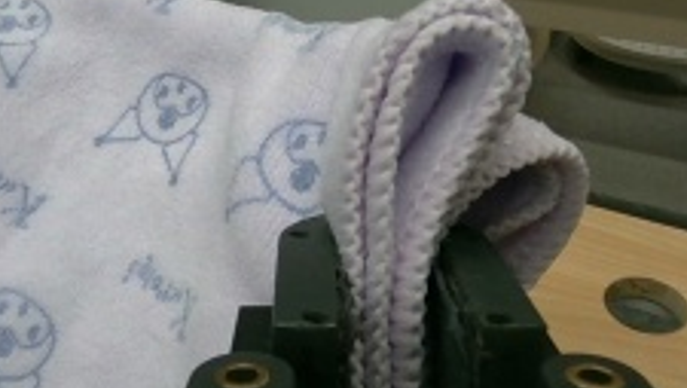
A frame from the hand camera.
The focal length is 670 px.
Question: Straight-line distance, point <453, 129> to point <190, 270>? In cm, please. No need to be exact. Say it as you would aloud.
Answer: six centimetres

Question: Compute the norm of the vector from point <444, 114> to point <199, 371>. In cm, please. No need to be exact. Say it as you would aloud.
Answer: five centimetres

Question: Say which is more distant from the camera: point <648, 322> or point <444, 114>.
Answer: point <648, 322>

Question: Along the viewing direction, how far away is point <190, 270>? In cm, please. No need to be exact. Say it as you would aloud.
Answer: twelve centimetres

Question: Camera distance of point <670, 13>? In cm, please. No need to be exact. Say it as you would aloud.
Answer: one hundred twenty-nine centimetres

Question: Say the depth of point <93, 215>. In cm, please. No need to be exact. Say it as you would aloud.
Answer: thirteen centimetres

Question: depth from camera for point <199, 371>
In cm, please. No need to be exact. Say it as you would aloud.
Answer: seven centimetres

Question: Estimate depth: point <453, 129>. In cm, please. No need to be exact. Say it as you would aloud.
Answer: nine centimetres

